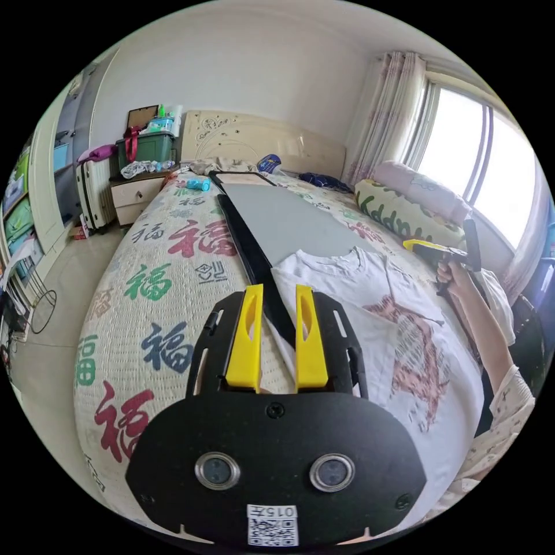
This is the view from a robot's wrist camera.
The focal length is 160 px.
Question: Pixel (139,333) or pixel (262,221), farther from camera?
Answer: Pixel (262,221).

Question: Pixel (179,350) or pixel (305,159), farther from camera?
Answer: Pixel (305,159).

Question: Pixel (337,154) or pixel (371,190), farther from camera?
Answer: Pixel (337,154).

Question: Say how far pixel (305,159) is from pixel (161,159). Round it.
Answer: 2.2 m.

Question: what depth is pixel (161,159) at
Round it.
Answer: 1.3 m.

